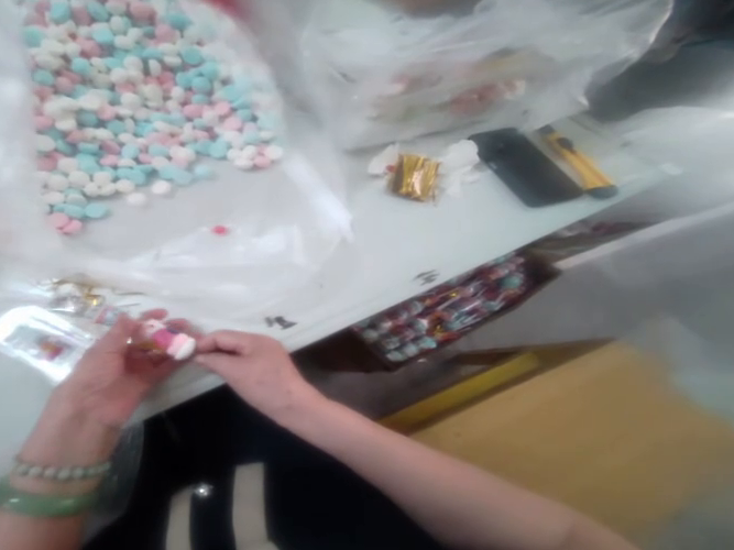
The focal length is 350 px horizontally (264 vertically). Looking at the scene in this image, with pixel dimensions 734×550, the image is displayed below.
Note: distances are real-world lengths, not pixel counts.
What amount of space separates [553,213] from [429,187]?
0.168 metres

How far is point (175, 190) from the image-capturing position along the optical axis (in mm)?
415

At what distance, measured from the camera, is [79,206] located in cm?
35.7

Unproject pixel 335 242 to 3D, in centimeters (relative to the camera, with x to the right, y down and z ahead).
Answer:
(-3.6, -5.1, 42.1)

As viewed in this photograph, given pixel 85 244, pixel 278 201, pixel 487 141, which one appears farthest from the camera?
pixel 487 141

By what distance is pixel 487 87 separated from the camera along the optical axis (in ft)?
1.718

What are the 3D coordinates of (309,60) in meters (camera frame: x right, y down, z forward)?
(-0.074, -0.389, 0.471)

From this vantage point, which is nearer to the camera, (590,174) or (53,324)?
(53,324)

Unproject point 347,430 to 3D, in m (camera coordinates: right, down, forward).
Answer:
(-0.017, 0.159, 0.287)

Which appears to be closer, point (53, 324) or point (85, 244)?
point (53, 324)

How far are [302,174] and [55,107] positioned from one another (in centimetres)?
34.0

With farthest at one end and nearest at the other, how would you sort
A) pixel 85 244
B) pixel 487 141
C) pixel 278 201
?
pixel 487 141
pixel 278 201
pixel 85 244

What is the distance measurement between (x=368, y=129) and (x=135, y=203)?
0.345m

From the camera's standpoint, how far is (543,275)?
840 millimetres

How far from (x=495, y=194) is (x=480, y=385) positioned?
0.409 meters

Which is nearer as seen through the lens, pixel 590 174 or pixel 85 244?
pixel 85 244

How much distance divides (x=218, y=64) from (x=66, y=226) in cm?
36.0

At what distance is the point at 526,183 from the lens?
0.579 meters

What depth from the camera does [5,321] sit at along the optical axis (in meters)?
0.284

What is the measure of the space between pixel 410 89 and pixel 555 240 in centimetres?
50.1

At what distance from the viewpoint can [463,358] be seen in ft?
3.517

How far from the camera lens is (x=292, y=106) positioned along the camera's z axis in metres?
0.475

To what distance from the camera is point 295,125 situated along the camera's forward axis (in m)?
0.479
